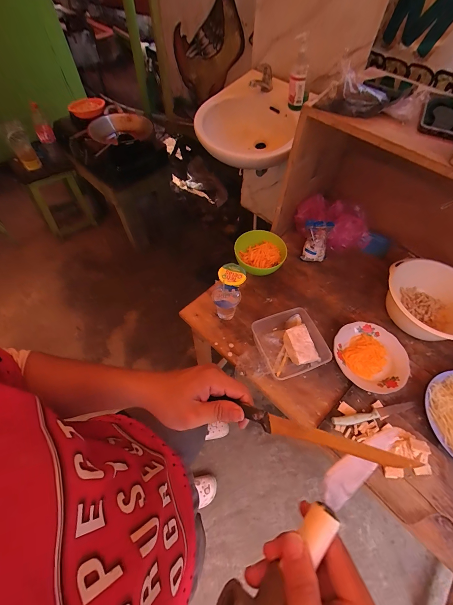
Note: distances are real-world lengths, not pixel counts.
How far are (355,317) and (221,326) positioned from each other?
37.5 cm

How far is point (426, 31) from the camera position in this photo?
76.7cm

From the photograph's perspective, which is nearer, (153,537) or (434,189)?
(153,537)

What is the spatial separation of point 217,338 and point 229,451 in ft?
2.752

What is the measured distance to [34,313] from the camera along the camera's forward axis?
1599mm

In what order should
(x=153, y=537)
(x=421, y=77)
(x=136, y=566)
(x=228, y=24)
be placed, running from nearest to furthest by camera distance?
(x=136, y=566), (x=153, y=537), (x=421, y=77), (x=228, y=24)

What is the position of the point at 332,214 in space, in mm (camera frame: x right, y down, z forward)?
(329, -275, 823)

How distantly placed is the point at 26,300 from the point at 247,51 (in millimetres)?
1754

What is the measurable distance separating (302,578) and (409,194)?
891 millimetres

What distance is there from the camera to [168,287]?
1.595 meters

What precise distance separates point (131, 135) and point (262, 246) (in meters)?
0.906

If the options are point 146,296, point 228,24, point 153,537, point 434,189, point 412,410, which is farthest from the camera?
point 146,296

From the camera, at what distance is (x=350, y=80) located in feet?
1.619

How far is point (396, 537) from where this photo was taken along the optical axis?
41.58 inches

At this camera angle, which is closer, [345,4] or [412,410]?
[412,410]

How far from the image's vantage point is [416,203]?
753mm

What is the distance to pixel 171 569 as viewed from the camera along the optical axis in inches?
12.12

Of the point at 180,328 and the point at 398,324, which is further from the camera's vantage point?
the point at 180,328

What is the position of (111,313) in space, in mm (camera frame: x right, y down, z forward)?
(-697, 67, 1600)

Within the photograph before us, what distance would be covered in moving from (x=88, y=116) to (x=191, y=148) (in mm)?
782

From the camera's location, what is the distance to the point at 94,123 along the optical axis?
122.6 cm

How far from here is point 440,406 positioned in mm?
598

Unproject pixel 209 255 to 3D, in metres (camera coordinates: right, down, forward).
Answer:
(-0.127, -0.342, 1.933)
